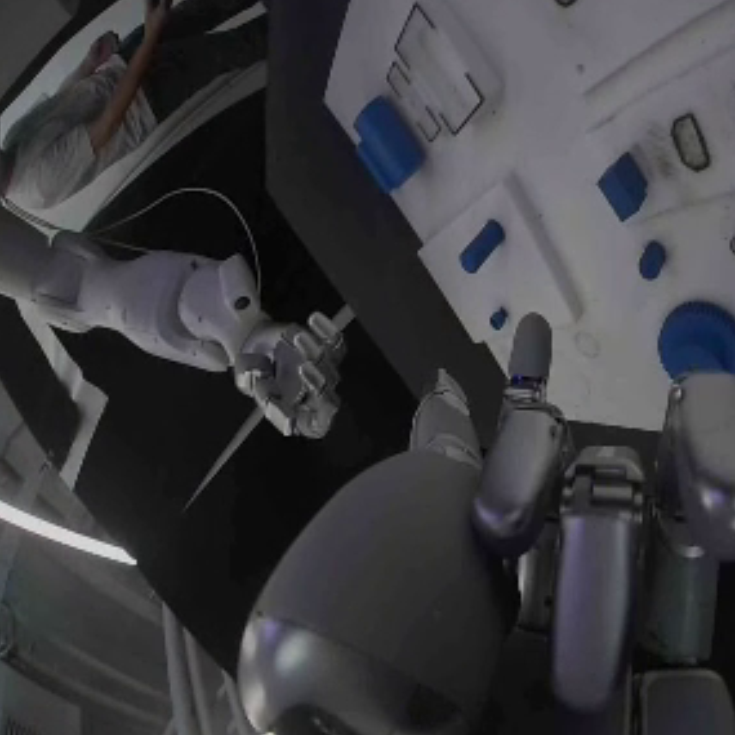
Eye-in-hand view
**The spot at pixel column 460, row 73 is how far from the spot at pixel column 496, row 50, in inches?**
~1 inch

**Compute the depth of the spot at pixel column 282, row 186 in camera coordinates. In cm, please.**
~60 centimeters

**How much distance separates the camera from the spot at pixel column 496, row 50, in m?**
~0.17 meters

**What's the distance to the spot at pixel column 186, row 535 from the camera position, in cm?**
~111 centimeters

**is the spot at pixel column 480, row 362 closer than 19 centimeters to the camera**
no

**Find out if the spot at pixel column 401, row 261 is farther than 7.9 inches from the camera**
yes

